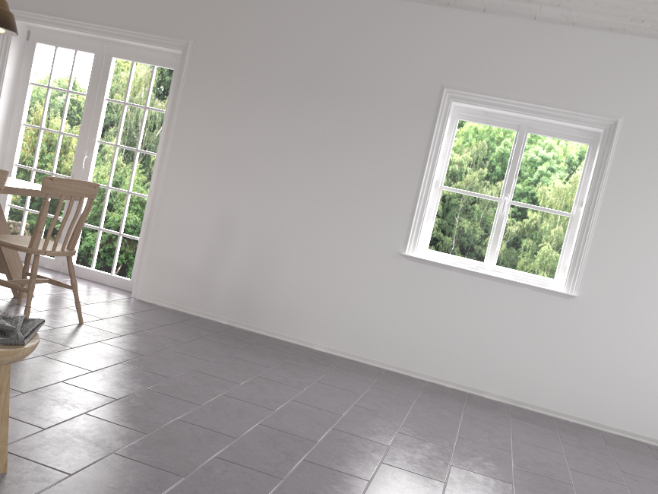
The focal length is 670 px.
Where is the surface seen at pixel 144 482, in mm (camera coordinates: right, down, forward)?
(-646, 828, 2363)

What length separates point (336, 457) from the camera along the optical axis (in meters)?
3.00

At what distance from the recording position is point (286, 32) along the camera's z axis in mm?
5116

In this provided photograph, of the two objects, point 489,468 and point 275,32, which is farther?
point 275,32

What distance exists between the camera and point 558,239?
483 centimetres

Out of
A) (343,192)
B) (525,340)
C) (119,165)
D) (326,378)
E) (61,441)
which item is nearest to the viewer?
(61,441)

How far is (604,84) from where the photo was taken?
4.55 metres

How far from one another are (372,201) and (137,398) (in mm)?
2398

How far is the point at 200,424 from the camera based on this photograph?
3.03 metres

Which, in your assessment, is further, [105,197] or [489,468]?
[105,197]

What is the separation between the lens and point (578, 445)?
4.05 m

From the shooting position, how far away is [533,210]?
487 centimetres

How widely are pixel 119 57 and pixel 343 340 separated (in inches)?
119

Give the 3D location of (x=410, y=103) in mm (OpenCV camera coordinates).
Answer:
(592, -1036, 4883)

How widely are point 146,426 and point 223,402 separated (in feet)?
1.93

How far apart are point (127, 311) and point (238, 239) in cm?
98

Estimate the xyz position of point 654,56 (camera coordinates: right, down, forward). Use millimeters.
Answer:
(2168, -1267, 4468)

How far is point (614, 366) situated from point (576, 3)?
2.44 metres

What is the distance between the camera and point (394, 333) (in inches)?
194

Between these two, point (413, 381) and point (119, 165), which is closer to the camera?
point (413, 381)

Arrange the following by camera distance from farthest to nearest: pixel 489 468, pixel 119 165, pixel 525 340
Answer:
1. pixel 119 165
2. pixel 525 340
3. pixel 489 468

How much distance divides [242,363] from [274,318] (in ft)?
3.18

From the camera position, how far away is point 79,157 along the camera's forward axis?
228 inches
